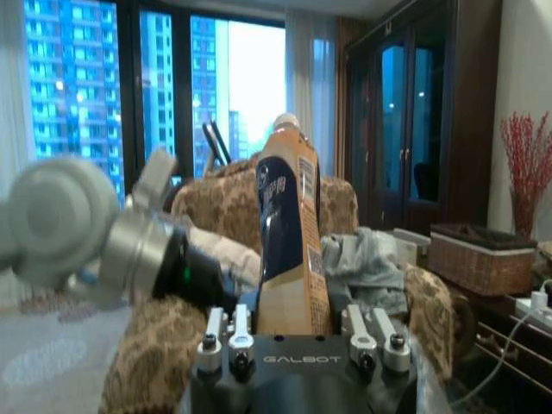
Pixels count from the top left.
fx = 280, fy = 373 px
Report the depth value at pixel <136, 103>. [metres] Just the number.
3.231
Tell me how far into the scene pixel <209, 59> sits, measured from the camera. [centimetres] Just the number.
337.2
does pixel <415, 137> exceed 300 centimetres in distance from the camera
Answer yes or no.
no
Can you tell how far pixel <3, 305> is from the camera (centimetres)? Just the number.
234.3
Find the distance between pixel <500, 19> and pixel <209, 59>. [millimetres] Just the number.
2816
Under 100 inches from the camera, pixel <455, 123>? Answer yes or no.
yes
